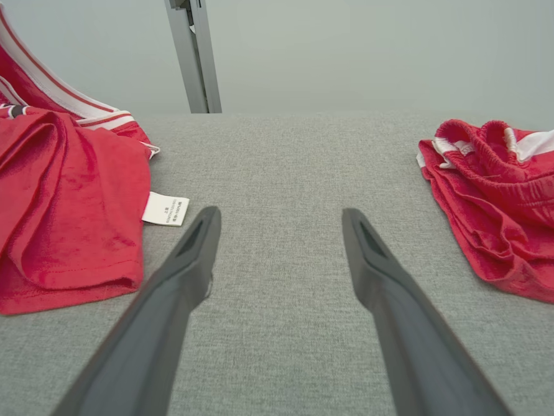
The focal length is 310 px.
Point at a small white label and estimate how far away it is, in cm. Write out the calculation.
Position in the image: (166, 208)
Edges: (146, 206), (185, 213)
Size in pixels = √((185 - 146)² + (213 - 206)²) = 40 px
Real size ≈ 3.0 cm
Distance = focal length × real size / size in pixels = 310 × 3.0 / 40 = 23.2 cm
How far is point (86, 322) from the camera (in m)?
0.182
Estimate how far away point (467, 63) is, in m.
0.646
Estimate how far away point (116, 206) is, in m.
0.218
